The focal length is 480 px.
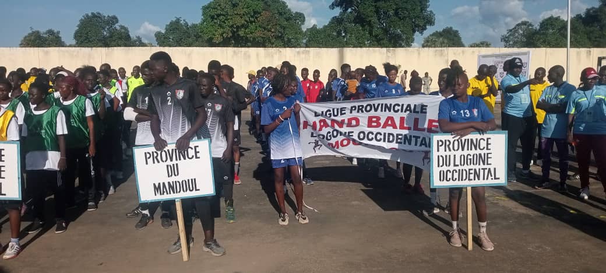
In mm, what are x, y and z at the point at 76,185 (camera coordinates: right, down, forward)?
(-4081, 885, 8625)

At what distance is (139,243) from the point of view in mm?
5551

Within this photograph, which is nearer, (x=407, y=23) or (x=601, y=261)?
(x=601, y=261)

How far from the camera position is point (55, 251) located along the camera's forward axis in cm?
536

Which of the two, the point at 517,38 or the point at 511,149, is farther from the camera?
the point at 517,38

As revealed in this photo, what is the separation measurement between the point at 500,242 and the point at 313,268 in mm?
2209

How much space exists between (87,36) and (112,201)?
248ft

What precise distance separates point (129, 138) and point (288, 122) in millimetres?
6653

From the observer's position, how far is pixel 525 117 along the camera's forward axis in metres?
8.32

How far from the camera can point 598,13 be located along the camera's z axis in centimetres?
6069

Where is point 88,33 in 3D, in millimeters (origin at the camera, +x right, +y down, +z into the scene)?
(-33517, -16054, 74875)

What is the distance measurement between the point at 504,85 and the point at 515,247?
381 cm

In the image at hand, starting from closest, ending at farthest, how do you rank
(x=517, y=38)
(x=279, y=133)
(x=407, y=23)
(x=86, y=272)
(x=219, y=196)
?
1. (x=86, y=272)
2. (x=279, y=133)
3. (x=219, y=196)
4. (x=407, y=23)
5. (x=517, y=38)

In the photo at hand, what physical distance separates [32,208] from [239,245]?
2.84m

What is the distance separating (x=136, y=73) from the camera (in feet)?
38.2

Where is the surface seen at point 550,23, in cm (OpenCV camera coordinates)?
(3148, -1432, 6091)

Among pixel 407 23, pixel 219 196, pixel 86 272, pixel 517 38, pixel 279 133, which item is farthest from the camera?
pixel 517 38

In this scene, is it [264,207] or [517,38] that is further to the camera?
[517,38]

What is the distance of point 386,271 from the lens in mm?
4652

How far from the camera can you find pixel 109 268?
190 inches

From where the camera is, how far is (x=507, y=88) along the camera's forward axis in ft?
26.5

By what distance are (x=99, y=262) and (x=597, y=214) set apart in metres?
6.22

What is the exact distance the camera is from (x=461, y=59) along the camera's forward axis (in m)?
29.3
